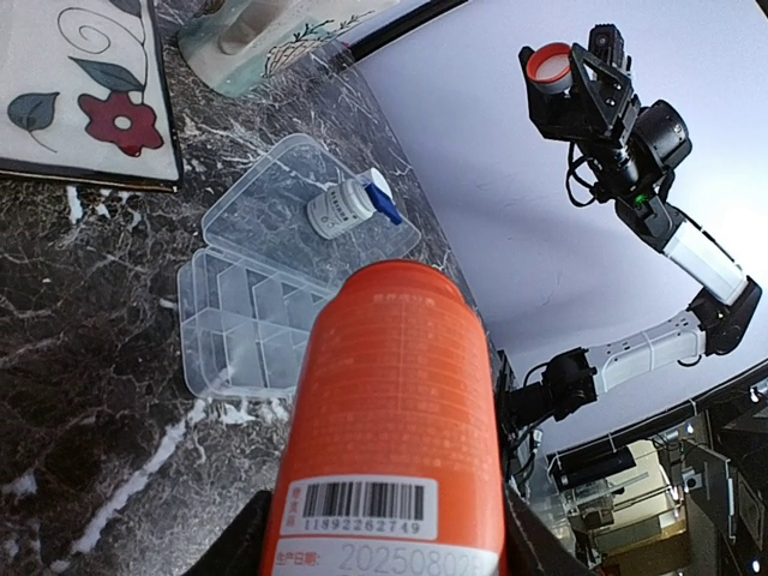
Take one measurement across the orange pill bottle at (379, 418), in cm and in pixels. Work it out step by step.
True span ≈ 4.4 cm
Edge pixels: (293, 418), (495, 418)
Span in pixels = 495 - 293 = 202 px
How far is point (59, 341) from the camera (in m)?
0.107
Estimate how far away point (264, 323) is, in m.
0.198
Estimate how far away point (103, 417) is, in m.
0.112
